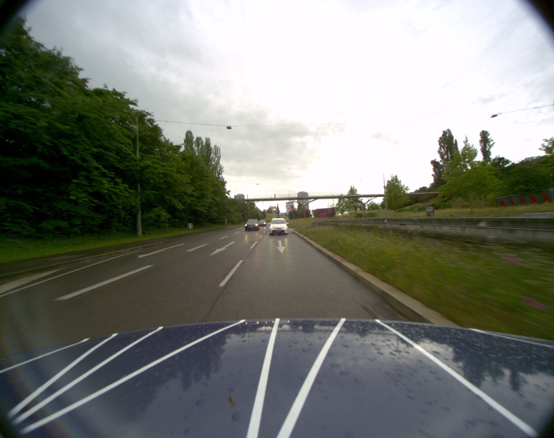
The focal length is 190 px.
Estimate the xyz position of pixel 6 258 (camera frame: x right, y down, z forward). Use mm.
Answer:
(-11913, 1623, 8519)

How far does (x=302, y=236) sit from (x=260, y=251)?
15.5ft

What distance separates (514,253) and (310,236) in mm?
9374

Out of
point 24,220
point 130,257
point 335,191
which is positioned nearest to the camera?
point 130,257

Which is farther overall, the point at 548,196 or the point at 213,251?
the point at 548,196

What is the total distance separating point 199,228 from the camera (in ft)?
104

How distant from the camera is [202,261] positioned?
821 centimetres

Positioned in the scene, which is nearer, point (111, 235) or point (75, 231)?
point (75, 231)

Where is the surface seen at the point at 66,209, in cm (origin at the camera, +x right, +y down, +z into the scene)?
(-1311, -75, 1204)

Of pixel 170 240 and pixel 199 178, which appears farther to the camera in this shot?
pixel 199 178

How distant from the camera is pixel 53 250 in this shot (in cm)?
1101

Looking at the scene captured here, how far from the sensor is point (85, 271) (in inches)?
272

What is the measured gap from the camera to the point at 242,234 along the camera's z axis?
823 inches

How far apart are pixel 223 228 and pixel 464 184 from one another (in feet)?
128

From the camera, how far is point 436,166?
67.7 m

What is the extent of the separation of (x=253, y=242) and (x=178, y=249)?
4.72m

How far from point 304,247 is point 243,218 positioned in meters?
50.2

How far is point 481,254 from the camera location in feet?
14.7

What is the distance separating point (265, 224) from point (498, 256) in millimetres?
39332

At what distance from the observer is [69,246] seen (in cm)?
1200

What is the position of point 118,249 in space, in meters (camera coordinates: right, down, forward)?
(-9.17, 1.63, 11.21)

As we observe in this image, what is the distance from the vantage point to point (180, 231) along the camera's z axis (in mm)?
25202

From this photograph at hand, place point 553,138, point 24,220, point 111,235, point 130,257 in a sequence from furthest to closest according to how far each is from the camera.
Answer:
1. point 553,138
2. point 111,235
3. point 24,220
4. point 130,257
